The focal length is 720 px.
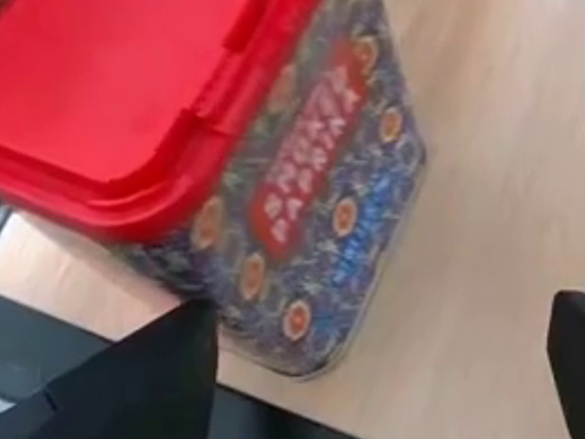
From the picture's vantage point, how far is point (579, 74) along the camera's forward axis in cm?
16.1

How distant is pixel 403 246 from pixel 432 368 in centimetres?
2.8

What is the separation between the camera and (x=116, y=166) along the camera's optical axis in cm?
8.5

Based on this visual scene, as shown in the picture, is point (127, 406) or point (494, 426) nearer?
point (127, 406)

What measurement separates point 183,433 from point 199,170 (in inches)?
1.25

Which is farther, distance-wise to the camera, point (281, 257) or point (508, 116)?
point (508, 116)

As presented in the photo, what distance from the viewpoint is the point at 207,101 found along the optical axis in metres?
0.088

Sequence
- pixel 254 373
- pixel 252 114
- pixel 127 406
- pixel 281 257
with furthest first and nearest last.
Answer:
pixel 254 373, pixel 281 257, pixel 252 114, pixel 127 406

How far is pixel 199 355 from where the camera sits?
3.65 inches

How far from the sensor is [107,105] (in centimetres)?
9.0

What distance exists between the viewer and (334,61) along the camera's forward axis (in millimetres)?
112

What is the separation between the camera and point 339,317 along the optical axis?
5.69 inches

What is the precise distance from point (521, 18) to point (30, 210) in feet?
0.421

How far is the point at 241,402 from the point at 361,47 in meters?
0.062

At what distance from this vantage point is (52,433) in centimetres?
6.6

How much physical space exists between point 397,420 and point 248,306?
4.7cm

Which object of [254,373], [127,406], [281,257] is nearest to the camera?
[127,406]

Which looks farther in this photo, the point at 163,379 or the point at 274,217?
the point at 274,217

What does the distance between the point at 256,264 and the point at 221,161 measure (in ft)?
0.086

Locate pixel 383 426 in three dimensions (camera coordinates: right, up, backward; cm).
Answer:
(1.8, -4.1, -14.3)

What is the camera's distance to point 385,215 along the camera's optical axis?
0.151 meters

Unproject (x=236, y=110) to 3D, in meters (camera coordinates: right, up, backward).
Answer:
(-0.007, 0.014, -0.090)

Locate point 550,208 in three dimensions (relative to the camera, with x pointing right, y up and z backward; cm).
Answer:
(5.5, 0.2, -15.1)
